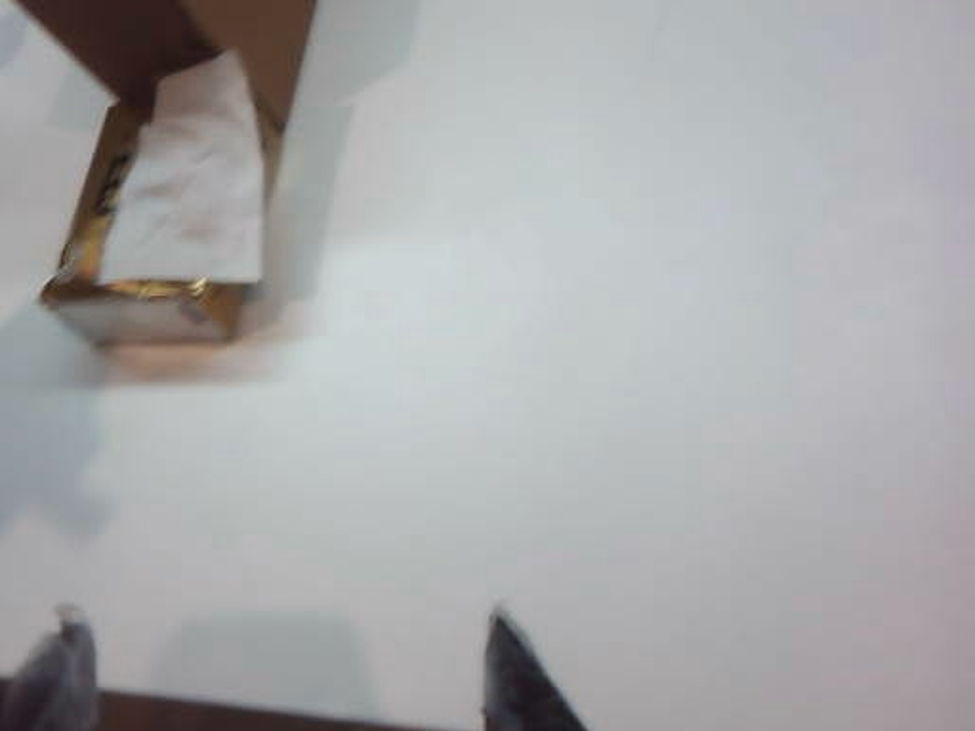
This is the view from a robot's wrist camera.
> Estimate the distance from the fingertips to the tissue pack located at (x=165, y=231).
15.2 in
